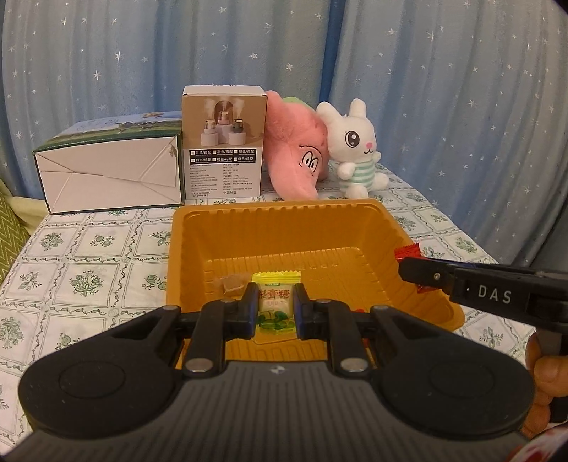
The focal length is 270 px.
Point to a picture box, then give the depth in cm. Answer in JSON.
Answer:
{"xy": [224, 146], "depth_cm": 40.4}

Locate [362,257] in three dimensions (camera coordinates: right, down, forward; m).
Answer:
(0.118, 0.045, 0.354)

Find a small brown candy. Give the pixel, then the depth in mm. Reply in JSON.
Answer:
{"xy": [233, 283], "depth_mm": 283}

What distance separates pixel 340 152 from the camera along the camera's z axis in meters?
0.440

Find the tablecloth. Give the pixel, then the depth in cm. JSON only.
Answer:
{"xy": [89, 256], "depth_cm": 29.6}

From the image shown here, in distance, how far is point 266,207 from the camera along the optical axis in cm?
31.1

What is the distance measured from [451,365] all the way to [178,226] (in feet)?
0.869

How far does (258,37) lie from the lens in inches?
21.18

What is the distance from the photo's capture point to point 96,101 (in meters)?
0.588

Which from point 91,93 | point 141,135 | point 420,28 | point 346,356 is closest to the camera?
point 346,356

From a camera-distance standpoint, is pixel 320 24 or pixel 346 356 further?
pixel 320 24

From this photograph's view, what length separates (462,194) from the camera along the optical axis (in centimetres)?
77.7

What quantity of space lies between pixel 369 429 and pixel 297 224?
0.964ft

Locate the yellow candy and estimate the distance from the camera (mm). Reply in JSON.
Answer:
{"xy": [275, 306], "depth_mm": 135}

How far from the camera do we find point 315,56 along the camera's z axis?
1.692ft

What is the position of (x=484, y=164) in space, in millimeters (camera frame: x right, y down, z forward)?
(750, -219, 727)

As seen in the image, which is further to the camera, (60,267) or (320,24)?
(320,24)

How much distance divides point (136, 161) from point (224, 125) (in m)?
0.148

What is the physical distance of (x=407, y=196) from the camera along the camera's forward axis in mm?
535

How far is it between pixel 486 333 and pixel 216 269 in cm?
37.1

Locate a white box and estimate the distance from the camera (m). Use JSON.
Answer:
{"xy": [107, 178], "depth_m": 0.357}

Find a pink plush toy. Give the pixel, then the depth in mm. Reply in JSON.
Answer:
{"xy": [295, 156], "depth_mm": 445}

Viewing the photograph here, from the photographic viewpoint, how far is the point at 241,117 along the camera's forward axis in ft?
1.261
